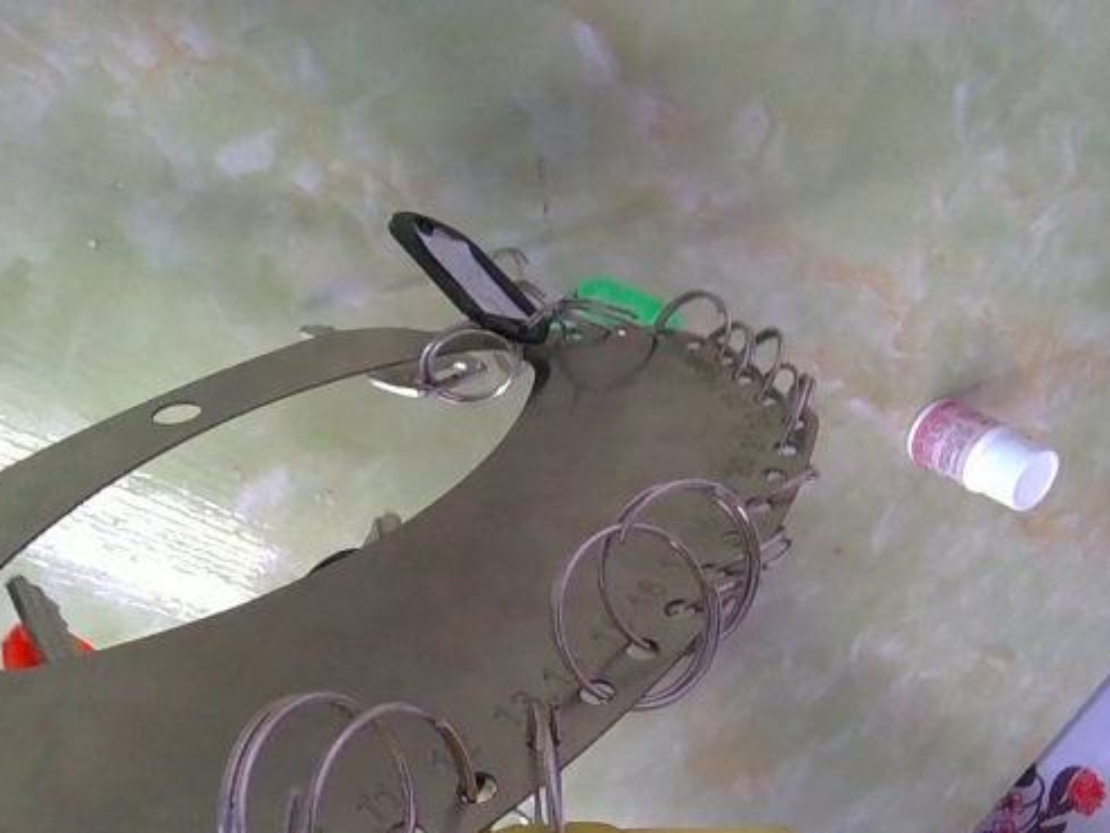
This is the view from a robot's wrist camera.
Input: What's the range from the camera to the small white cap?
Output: From the viewpoint of this photo, the small white cap is 33.8 centimeters away.
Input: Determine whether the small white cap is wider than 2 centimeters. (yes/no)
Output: yes
